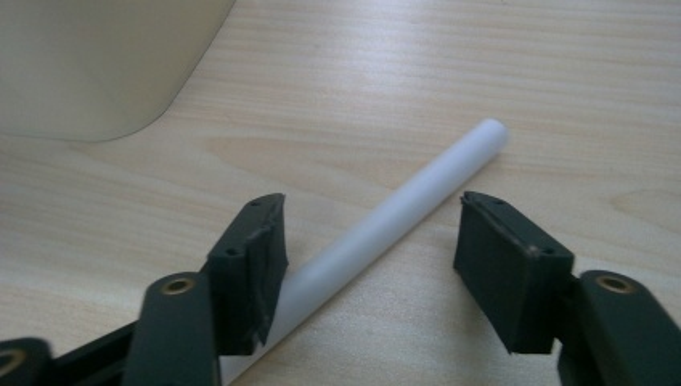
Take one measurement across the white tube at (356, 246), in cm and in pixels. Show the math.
Real span ≈ 1.1 cm
Opposite edges: (346, 234), (370, 262)
Span in pixels = √((370 − 346)² + (262 − 234)²) = 37 px
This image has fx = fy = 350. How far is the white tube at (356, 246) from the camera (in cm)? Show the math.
Depth = focal length × real span / span in pixels = 350 × 1.1 / 37 = 10.4 cm
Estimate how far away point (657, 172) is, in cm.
12.5
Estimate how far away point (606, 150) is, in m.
0.13
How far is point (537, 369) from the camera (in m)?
0.09
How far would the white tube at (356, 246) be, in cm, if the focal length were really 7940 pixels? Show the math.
Depth = focal length × real span / span in pixels = 7940 × 1.1 / 37 = 236.1 cm
